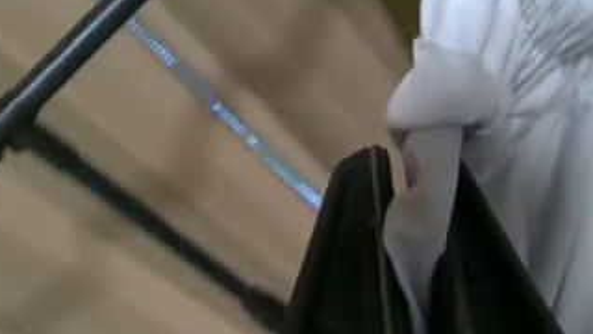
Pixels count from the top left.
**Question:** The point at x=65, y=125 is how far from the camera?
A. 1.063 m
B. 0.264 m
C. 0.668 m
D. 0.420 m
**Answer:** C

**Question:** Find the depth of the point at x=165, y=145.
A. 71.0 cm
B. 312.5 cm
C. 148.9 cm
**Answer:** A

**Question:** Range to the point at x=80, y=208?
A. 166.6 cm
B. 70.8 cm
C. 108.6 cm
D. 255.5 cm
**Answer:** B

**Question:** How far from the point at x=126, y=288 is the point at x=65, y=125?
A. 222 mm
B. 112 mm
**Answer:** A

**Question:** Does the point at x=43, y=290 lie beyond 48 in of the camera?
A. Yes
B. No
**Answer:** B

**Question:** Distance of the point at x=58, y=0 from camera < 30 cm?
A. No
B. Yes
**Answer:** A

